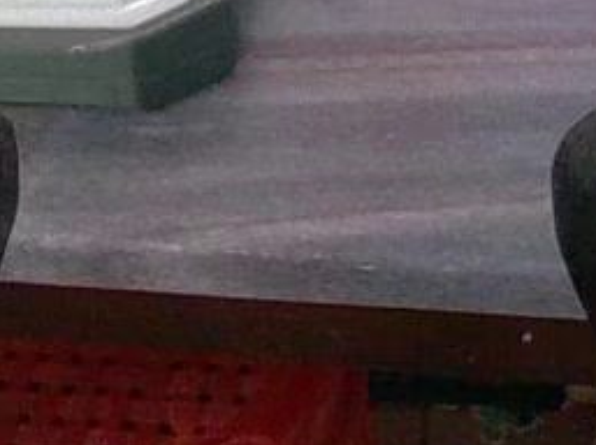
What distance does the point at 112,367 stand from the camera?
505mm

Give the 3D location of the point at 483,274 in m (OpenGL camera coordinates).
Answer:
(0.037, -0.010, -0.198)

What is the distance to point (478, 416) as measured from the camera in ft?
3.298

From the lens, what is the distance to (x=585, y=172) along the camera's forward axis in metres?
0.098

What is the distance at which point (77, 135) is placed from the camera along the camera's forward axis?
22.5cm

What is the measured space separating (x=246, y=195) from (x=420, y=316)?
0.148ft

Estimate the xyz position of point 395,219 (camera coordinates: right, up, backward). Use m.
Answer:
(0.020, 0.001, -0.205)

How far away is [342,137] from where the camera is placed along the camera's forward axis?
0.730 feet

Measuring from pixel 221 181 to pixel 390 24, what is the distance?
0.074 metres

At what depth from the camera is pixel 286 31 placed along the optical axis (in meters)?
0.255

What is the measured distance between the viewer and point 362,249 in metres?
0.199

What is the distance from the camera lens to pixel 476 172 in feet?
0.700

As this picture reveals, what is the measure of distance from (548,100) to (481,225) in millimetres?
47

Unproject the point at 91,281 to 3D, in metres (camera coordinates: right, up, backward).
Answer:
(-0.046, -0.013, -0.210)

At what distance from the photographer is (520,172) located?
0.213 meters
